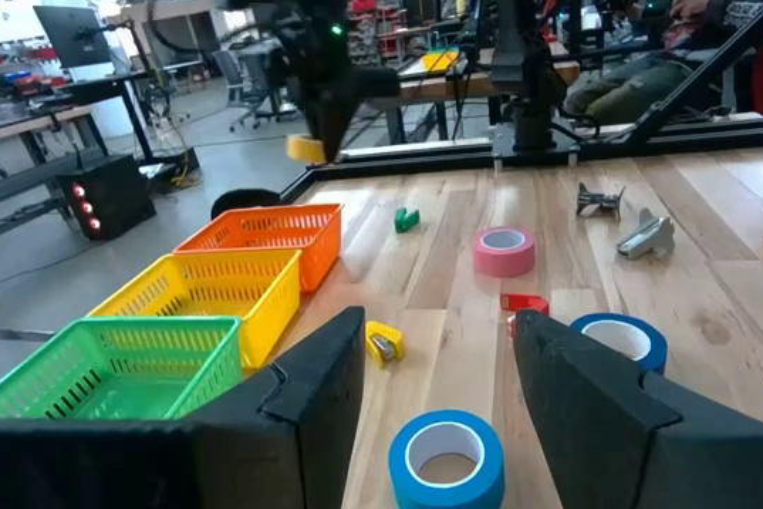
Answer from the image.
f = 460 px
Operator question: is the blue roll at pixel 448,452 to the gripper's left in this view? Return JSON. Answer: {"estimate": false}
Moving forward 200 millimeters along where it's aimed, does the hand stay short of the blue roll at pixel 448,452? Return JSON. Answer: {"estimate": false}
